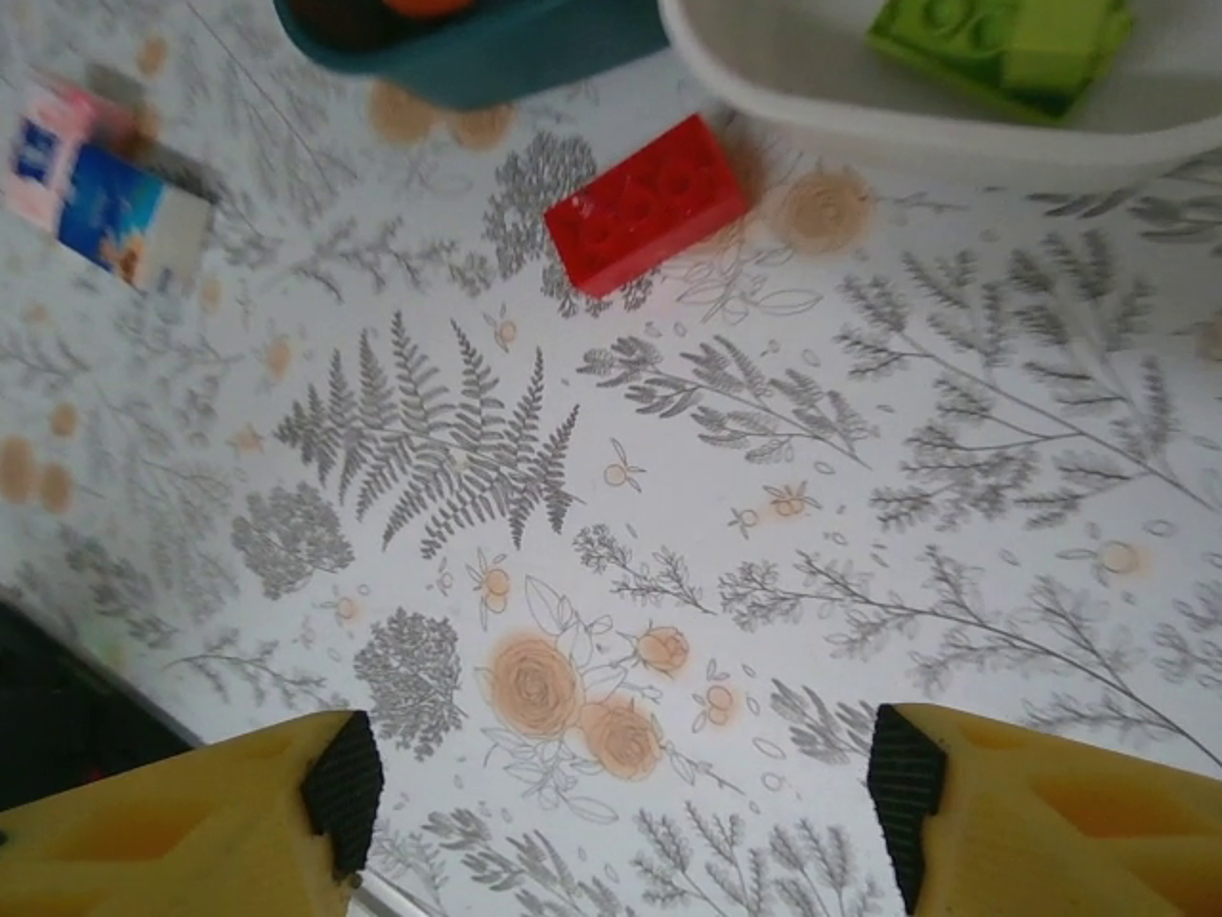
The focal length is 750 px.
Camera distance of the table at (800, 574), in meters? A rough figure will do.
~0.25 m
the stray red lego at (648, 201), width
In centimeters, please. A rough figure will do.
~4 cm
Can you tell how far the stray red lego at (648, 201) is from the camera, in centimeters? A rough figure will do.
~25 cm
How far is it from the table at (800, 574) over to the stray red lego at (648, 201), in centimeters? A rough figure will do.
~13 cm
